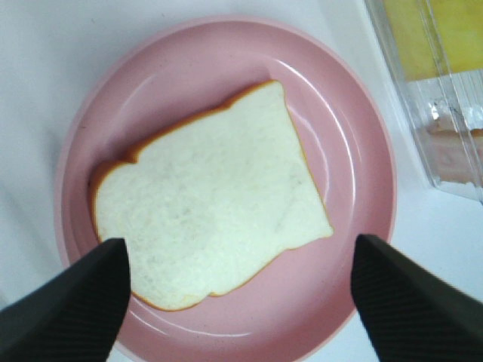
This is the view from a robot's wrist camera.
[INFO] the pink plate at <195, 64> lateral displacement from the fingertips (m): left: 0.025
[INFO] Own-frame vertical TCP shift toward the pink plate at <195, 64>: up
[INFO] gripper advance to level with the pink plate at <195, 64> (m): 0.123
